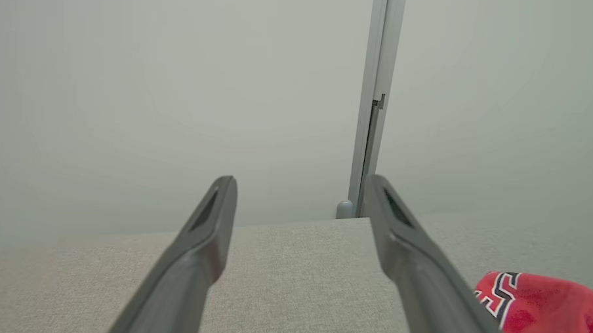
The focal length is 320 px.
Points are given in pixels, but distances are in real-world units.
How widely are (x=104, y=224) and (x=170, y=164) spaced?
0.189 m

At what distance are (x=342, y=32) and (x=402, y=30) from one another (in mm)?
132

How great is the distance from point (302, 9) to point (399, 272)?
59.5cm

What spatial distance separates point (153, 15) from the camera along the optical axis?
539 millimetres

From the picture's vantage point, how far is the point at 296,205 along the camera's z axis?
76.4 centimetres

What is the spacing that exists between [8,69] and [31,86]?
0.041m

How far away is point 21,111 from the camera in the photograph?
56.2 cm

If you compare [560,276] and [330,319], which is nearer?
[330,319]

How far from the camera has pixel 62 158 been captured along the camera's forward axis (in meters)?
0.612

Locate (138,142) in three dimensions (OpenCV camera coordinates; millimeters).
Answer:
(-301, -45, 628)

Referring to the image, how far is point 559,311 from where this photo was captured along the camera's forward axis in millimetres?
218

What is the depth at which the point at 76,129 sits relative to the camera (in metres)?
0.594

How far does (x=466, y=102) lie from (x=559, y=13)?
0.291 m

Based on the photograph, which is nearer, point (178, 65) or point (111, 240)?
point (111, 240)

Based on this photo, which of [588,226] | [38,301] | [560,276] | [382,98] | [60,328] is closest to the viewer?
[60,328]

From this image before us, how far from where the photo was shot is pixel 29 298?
0.333m

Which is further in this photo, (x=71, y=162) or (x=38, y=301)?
(x=71, y=162)

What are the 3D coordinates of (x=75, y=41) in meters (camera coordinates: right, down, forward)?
(-0.368, -0.208, 0.532)

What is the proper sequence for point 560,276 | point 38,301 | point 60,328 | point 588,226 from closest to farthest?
1. point 60,328
2. point 38,301
3. point 560,276
4. point 588,226

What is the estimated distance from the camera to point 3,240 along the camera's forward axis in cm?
65.6

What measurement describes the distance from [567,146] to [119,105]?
3.604 ft

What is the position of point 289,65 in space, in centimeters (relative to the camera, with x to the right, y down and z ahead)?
(-1.2, -19.5, 62.2)

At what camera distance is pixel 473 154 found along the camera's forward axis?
0.805 meters
